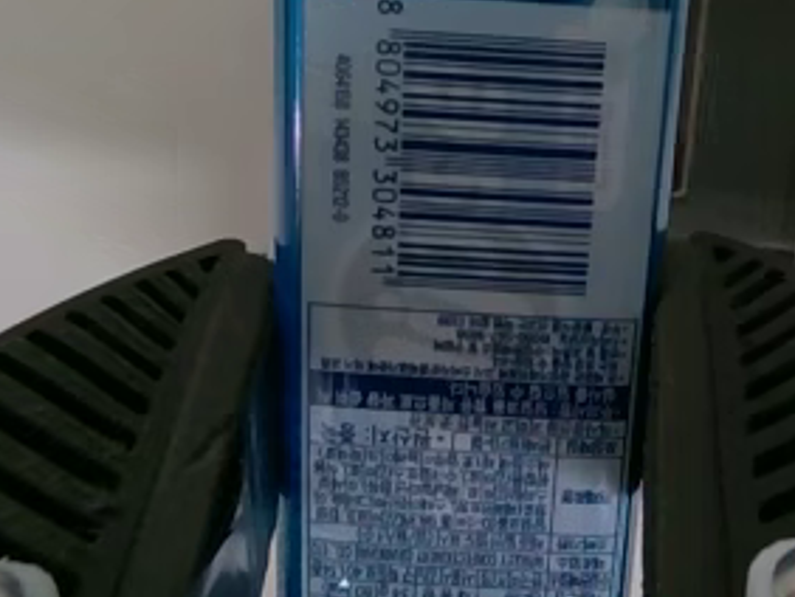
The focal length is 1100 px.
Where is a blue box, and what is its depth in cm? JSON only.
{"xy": [480, 291], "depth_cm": 11.3}
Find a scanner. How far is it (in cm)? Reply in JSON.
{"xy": [759, 91], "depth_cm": 16.7}
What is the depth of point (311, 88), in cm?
10.8
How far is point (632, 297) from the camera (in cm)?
11.3
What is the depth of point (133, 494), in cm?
8.3
